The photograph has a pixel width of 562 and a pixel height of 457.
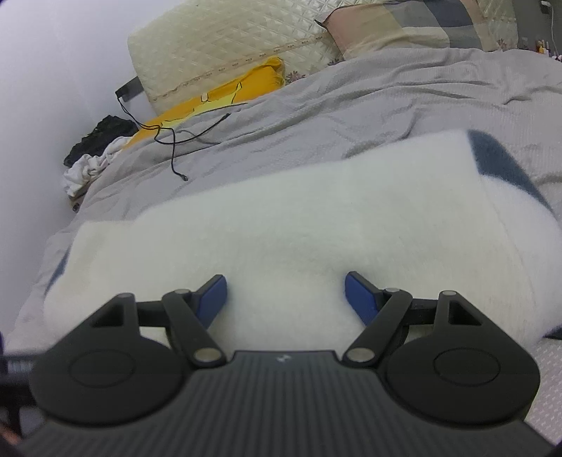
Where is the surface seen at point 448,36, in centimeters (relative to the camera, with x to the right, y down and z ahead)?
(58.1, -65.5, 61.5)

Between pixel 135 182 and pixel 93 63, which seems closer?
pixel 135 182

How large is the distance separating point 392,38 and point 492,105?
0.49m

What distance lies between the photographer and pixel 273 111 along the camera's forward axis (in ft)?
1.92

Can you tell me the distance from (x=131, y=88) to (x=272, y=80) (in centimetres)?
80.0

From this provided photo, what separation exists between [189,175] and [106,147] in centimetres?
77.1

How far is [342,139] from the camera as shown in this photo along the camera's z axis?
15.92 inches

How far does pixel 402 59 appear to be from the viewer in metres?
0.55

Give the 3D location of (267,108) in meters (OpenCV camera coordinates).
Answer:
(-0.045, -0.272, 0.596)

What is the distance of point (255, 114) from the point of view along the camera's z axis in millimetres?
597

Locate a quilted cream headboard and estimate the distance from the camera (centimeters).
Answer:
(228, 46), 86.1 centimeters

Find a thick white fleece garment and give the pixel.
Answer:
(316, 229)

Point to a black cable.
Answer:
(172, 140)

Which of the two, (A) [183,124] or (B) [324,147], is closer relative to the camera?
(B) [324,147]

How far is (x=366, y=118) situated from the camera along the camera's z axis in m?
0.42

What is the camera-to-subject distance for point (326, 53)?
2.846ft

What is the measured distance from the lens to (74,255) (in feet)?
0.81

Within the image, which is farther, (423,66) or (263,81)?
(263,81)

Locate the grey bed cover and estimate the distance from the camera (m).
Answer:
[369, 105], 0.455 m

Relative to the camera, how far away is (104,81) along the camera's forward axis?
96.7 cm

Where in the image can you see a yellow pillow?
(224, 94)

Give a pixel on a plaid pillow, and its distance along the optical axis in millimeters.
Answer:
(397, 25), 640 millimeters

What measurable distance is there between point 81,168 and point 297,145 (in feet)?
3.26
